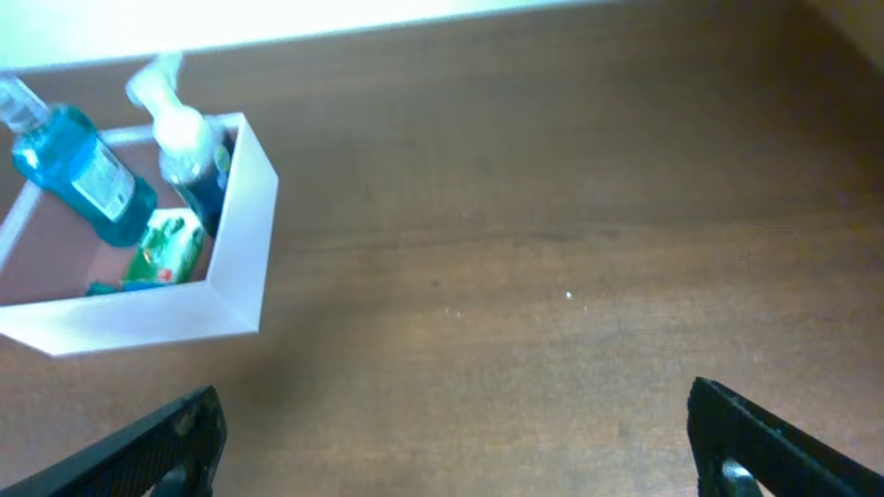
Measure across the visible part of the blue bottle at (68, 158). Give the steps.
Actual size ≈ 6.9 cm
Edges: (44, 189), (94, 128)
Apparent size = √((94 - 44)² + (189 - 128)²) = 79 px
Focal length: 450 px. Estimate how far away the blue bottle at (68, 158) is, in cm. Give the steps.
Depth = focal length × actual size / apparent size = 450 × 6.9 / 79 = 39.3 cm
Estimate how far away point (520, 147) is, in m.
0.505
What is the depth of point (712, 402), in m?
0.083
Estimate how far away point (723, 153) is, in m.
0.477
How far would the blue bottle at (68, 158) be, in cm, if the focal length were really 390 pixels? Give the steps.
Depth = focal length × actual size / apparent size = 390 × 6.9 / 79 = 34.1 cm
